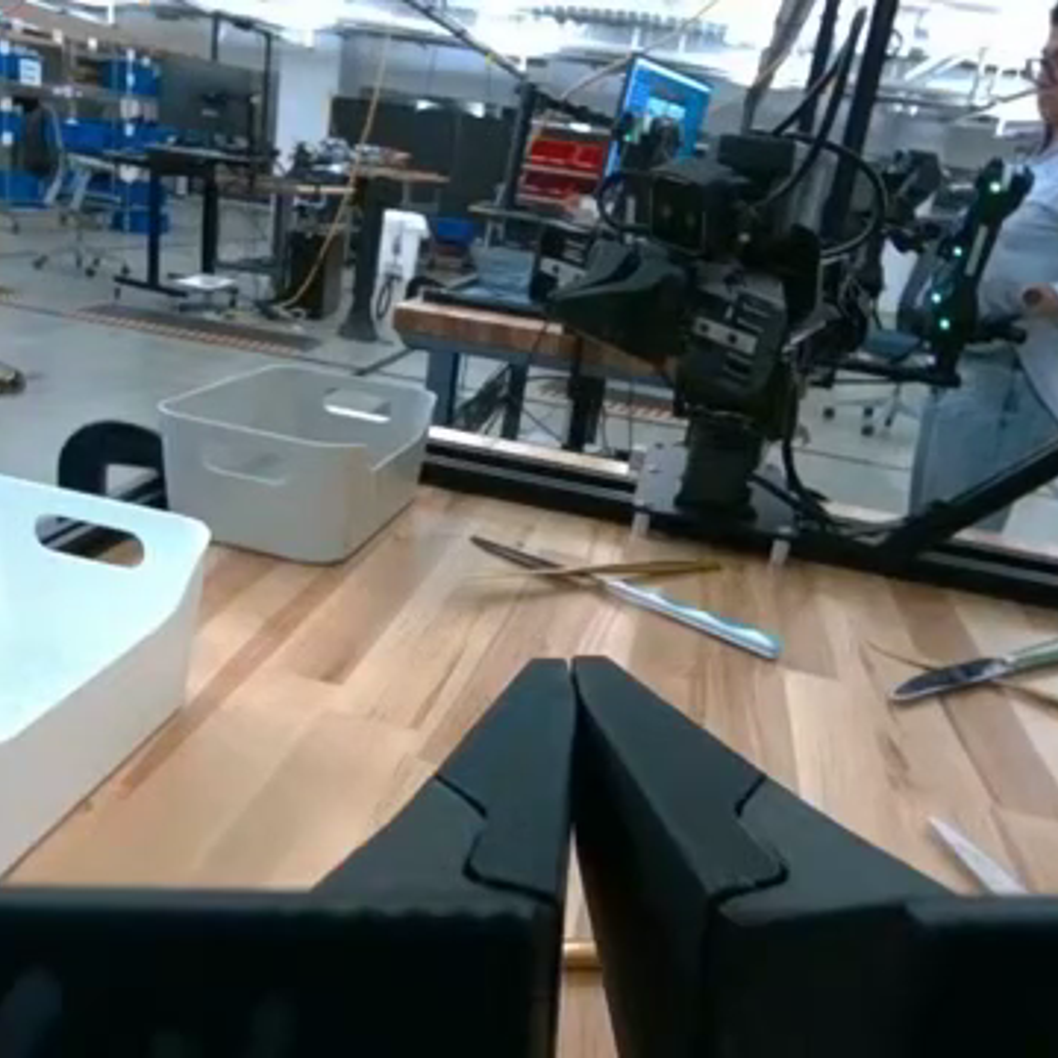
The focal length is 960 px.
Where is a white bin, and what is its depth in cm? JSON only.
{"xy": [260, 483], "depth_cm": 60.1}
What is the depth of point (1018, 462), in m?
0.697
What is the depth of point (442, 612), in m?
0.564
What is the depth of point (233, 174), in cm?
496.9
